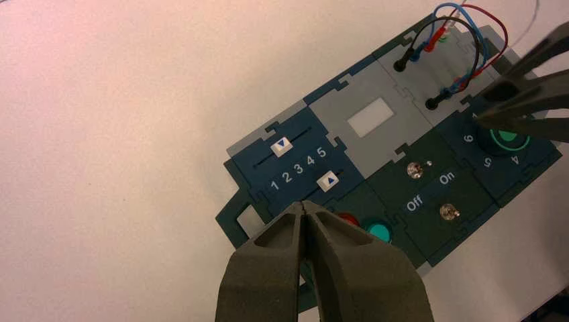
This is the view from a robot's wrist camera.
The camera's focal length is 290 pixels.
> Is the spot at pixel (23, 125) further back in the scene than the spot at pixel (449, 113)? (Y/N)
Y.
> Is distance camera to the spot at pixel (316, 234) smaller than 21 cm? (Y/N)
Y.
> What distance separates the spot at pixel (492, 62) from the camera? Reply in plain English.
Looks like 32.0 cm.
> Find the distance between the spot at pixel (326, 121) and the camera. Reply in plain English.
The spot at pixel (326, 121) sits about 31.2 cm away.
